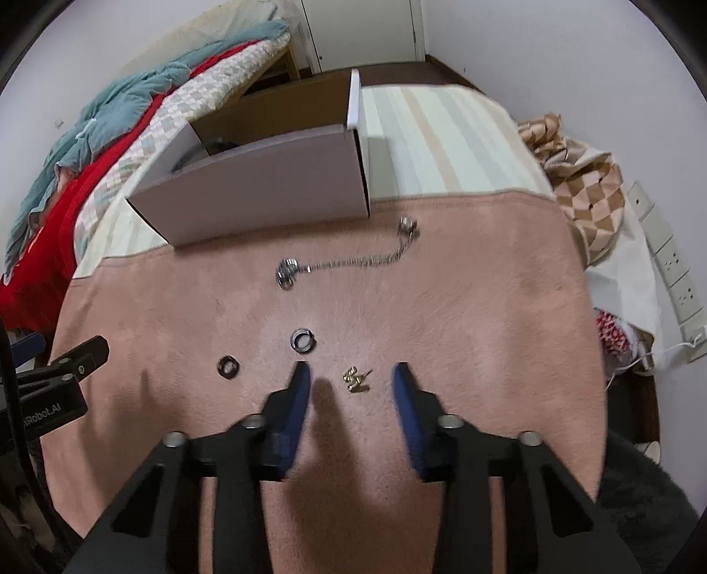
Are the camera and pixel (x=127, y=240) more than 500 mm apart? (yes/no)
No
So how far away from us is pixel (x=481, y=87) in this picture? [mm] Roughly is fine.
1008
Can you tell how far pixel (x=395, y=522) is from the camera? [mm] Roughly is fine.
98
Need depth of pixel (x=421, y=153) from the camera. [mm] Roughly is fine.
211
